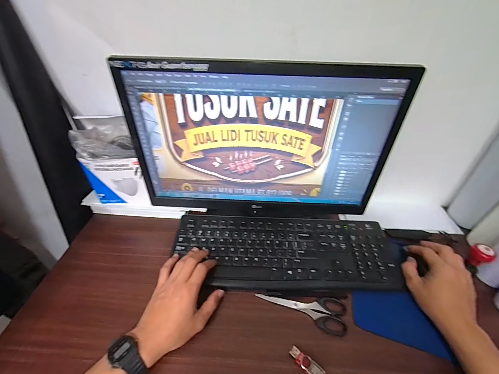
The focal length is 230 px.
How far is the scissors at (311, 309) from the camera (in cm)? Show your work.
Edge pixels: (258, 293), (341, 336)
Physical span across the line of sight ~ 16.0 cm
Apparent span = sqrt((341 - 258)**2 + (336 - 293)**2) = 93 px
Depth = focal length * physical span / apparent span = 230 * 16.0 / 93 = 39.6 cm
